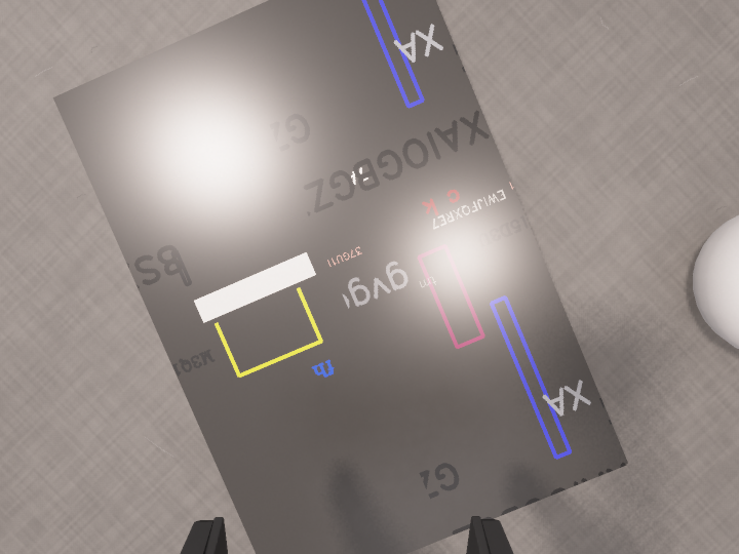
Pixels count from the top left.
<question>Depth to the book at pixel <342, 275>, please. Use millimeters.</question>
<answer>Around 215 mm.</answer>
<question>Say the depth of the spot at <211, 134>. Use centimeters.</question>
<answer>Around 21.3 cm.</answer>
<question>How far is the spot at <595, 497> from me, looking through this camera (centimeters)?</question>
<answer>Around 24.0 cm.</answer>
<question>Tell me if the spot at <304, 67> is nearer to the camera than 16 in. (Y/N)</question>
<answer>Y.</answer>
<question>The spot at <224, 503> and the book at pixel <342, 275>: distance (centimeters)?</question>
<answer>Around 11.5 cm.</answer>
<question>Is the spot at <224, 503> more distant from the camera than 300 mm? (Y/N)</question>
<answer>N.</answer>
